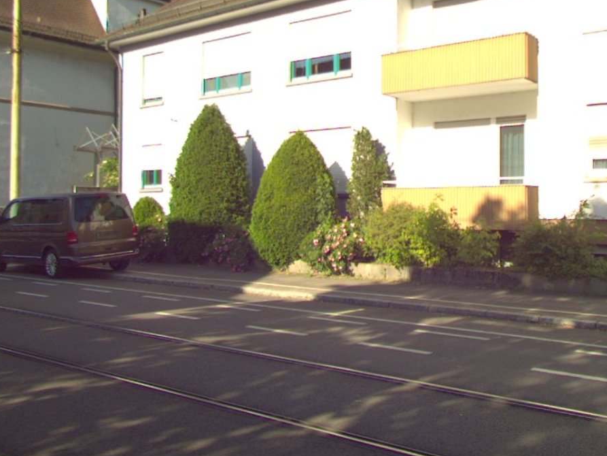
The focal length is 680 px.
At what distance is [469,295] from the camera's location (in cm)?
1176

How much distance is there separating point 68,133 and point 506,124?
21380 mm

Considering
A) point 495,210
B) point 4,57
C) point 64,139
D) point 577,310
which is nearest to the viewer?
point 577,310

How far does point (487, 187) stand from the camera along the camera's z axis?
549 inches

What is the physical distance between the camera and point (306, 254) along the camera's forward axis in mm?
15230

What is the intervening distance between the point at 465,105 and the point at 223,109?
304 inches

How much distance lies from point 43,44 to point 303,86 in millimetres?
15773

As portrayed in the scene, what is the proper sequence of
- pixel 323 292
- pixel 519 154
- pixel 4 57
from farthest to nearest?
pixel 4 57 > pixel 519 154 > pixel 323 292

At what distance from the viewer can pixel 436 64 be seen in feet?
48.3

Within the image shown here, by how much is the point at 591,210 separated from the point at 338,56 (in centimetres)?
786

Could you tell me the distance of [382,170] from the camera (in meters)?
16.0

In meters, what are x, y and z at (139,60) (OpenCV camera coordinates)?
(-5.52, -5.50, 23.24)

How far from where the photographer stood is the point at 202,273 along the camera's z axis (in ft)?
54.6

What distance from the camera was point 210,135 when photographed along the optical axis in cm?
1825

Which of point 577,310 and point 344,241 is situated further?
point 344,241

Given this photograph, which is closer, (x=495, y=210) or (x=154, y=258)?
(x=495, y=210)

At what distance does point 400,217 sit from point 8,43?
2126 centimetres

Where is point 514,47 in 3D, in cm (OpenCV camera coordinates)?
(436, -359, 1347)

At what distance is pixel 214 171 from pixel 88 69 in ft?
52.6

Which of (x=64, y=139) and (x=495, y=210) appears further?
(x=64, y=139)

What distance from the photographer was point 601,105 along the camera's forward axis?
13.1 metres

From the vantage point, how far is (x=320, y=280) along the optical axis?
14.6 metres

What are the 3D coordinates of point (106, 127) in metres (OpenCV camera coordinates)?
(-8.99, -4.51, 31.90)
